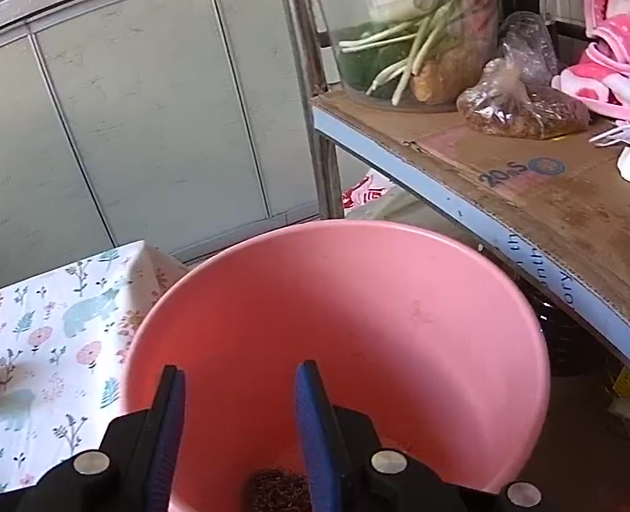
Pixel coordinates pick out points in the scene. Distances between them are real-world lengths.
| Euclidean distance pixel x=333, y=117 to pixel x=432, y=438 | 36 centimeters |
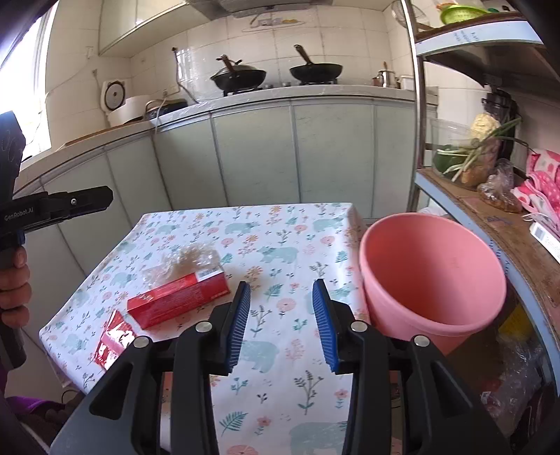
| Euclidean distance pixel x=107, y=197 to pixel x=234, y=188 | 102 centimeters |
